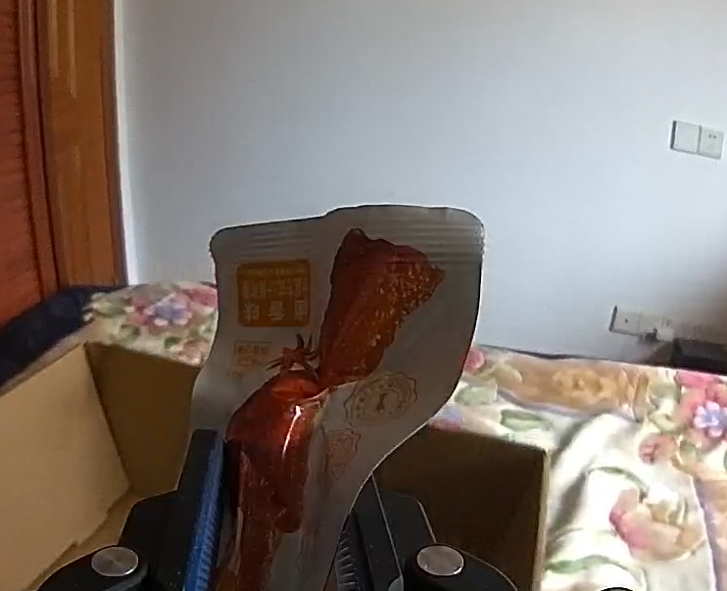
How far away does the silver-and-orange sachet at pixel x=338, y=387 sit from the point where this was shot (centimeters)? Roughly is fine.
10 cm
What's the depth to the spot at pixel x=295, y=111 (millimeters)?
1864 mm
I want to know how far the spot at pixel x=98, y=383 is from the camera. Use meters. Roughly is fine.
0.38 m
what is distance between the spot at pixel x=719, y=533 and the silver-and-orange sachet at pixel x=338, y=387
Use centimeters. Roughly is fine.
87 cm
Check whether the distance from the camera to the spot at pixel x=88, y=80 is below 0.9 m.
no
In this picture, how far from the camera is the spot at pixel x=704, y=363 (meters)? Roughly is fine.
1.62 m
